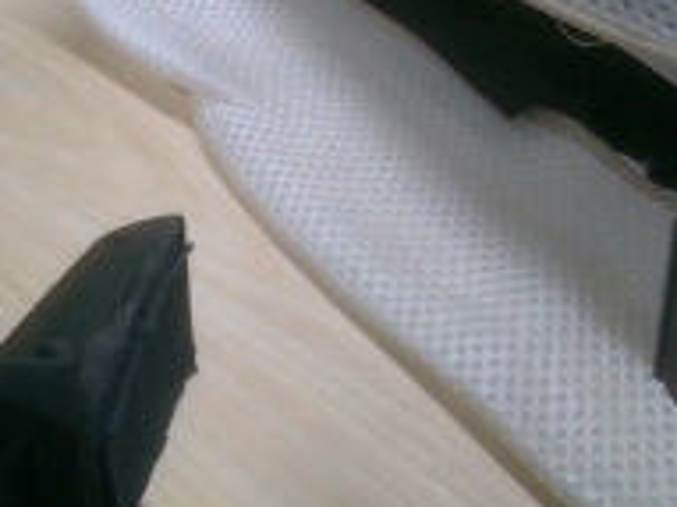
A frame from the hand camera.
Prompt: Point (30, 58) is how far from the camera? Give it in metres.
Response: 0.252 m

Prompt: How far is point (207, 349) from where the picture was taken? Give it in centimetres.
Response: 19.3 cm

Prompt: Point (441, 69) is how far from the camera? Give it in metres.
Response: 0.226 m

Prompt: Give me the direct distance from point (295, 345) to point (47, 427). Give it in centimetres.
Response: 12.5 cm

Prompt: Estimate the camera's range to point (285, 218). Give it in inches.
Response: 8.1 in

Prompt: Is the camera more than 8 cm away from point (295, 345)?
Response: yes

